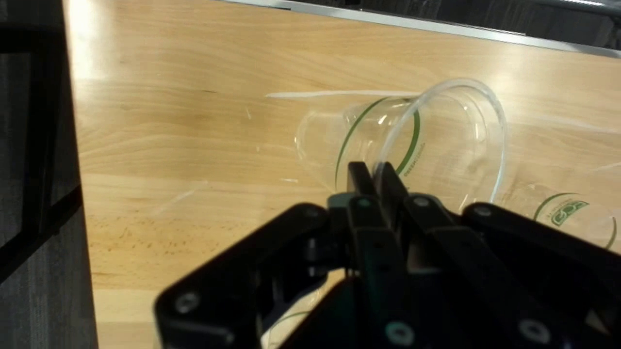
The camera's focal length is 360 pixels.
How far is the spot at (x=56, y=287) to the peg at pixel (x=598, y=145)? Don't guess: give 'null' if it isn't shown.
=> null
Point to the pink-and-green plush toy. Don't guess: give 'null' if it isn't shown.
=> null
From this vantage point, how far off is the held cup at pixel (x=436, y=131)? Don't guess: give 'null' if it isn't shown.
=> 356mm
